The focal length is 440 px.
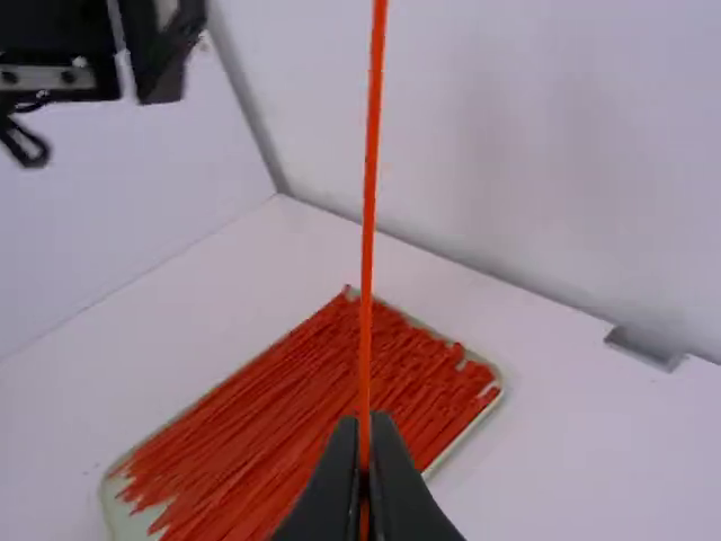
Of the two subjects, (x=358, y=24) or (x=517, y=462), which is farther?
(x=358, y=24)

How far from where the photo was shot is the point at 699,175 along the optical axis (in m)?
0.34

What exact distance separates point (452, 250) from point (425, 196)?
8.7cm

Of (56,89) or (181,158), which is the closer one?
(56,89)

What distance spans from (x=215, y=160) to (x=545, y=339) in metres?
0.67

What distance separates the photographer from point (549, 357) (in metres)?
0.45

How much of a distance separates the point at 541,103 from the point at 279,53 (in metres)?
0.46

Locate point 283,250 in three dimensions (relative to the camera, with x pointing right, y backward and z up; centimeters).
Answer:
(-13.4, -75.6, 4.3)

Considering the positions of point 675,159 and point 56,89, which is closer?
point 56,89

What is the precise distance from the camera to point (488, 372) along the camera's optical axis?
1.456ft

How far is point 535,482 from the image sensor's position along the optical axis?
356 millimetres

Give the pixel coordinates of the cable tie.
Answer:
(370, 225)

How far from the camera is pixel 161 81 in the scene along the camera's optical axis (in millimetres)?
183

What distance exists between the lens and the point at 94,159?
71.3 cm

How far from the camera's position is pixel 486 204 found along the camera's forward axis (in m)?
0.54

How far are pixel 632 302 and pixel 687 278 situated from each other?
0.209 feet

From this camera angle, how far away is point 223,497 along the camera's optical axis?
1.354 feet

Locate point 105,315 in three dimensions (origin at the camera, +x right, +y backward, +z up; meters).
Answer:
(-0.434, -0.742, -0.066)
